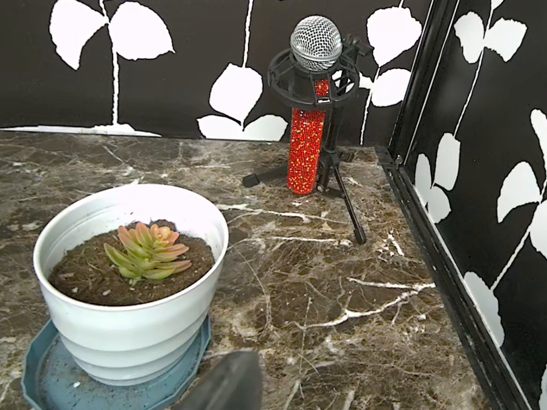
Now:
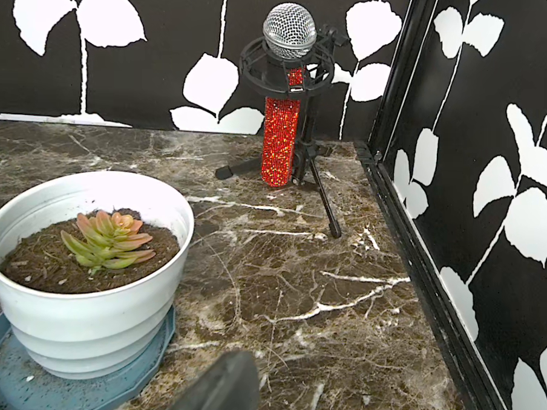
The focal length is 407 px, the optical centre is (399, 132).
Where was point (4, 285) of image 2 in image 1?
[54, 297]
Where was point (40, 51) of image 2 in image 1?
[75, 65]
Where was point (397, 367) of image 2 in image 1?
[426, 373]
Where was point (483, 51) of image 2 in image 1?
[506, 56]
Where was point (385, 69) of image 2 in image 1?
[406, 74]
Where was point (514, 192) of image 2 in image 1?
[539, 198]
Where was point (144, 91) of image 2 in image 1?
[172, 101]
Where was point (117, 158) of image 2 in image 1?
[149, 168]
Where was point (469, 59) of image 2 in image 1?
[491, 64]
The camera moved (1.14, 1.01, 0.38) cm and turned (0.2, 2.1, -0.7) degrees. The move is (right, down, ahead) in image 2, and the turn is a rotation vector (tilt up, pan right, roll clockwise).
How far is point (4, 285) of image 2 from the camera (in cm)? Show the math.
Same point in image 1: (54, 297)
Lens distortion: small, but non-square pixels can throw off triangulation
Depth ≈ 25.9 cm
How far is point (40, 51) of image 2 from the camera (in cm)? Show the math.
Same point in image 1: (75, 65)
Lens distortion: small
Corrected for the turn = (75, 65) rotated by (-0.2, -2.1, 0.7) degrees = (51, 60)
Shift in x = 51 − 40 = 11 px
Pixels from centre = 51 − 399 = -348 px
Depth = (focal length × move right − pixels from centre × move ahead) ÷ shift = (407 × 1.14 − (-348) × 0.38) ÷ 11 = (463.98 − (-132.24)) ÷ 11 = 596.22 ÷ 11 = 54.2 cm
